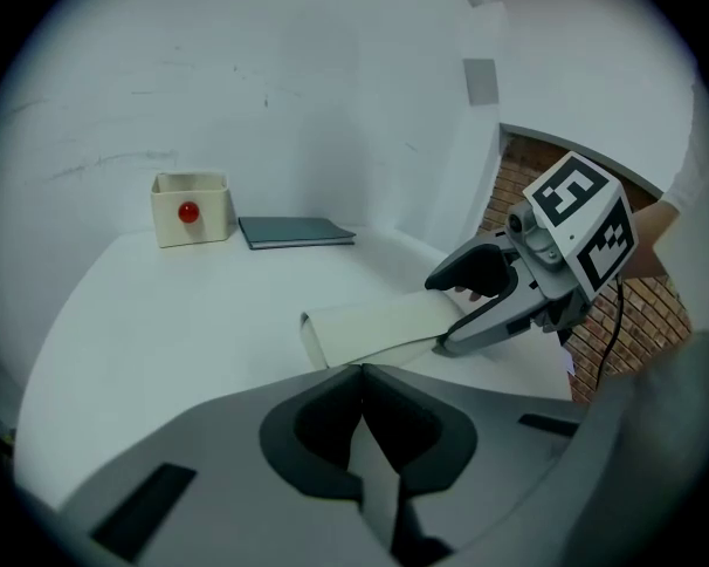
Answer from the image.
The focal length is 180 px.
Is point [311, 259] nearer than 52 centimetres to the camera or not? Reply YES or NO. YES
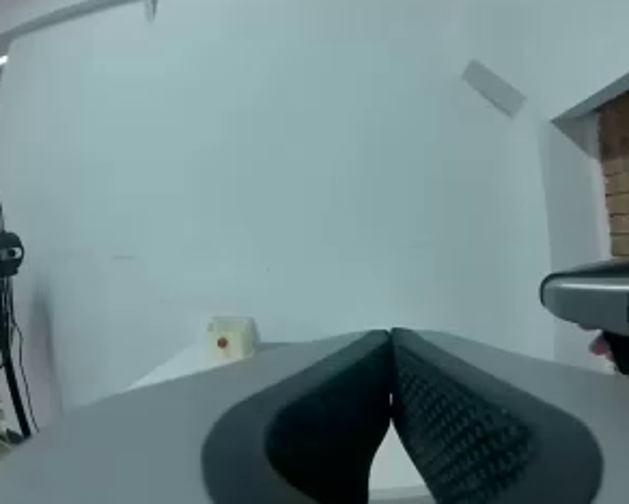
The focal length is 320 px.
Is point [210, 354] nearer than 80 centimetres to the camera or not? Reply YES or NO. NO
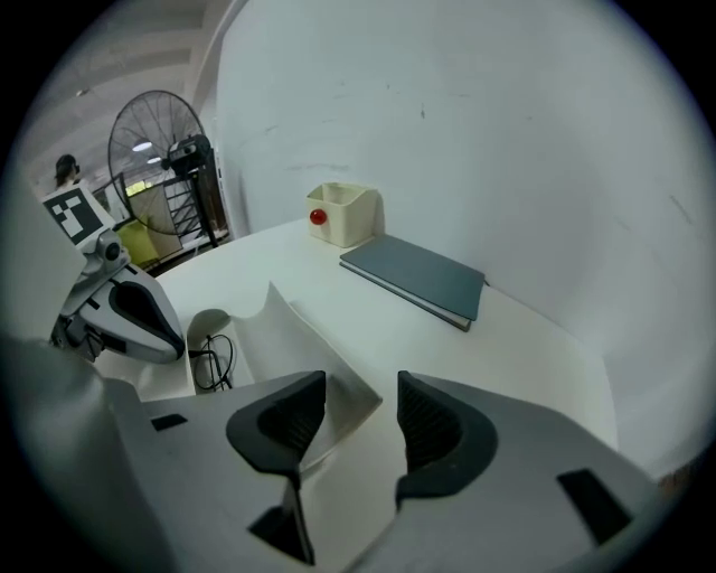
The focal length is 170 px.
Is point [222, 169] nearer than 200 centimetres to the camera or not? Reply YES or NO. YES
